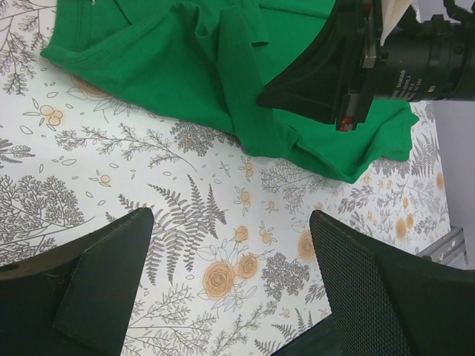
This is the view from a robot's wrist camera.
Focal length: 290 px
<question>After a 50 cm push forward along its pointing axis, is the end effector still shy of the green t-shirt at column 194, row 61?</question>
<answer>No.</answer>
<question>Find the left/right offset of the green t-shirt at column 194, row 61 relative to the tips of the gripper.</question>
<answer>4.0 cm left, approximately.</answer>
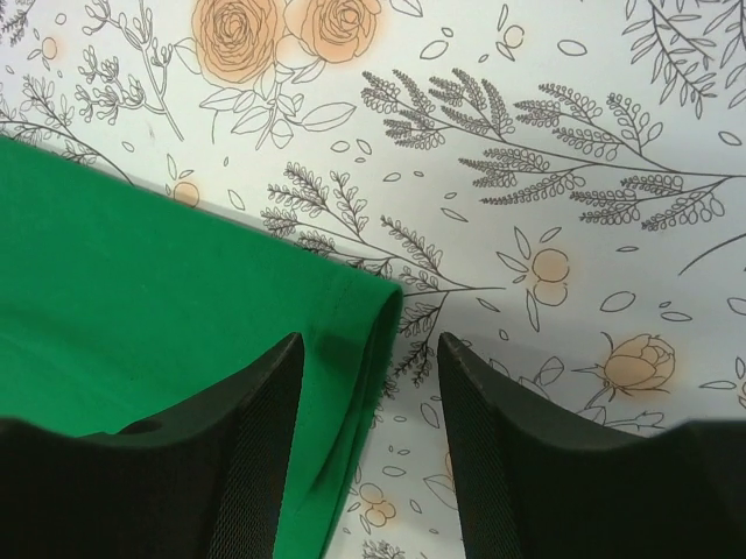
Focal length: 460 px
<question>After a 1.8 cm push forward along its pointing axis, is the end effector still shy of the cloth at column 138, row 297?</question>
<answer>Yes.</answer>
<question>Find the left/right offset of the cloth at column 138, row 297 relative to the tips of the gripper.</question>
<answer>9.9 cm left, approximately.</answer>
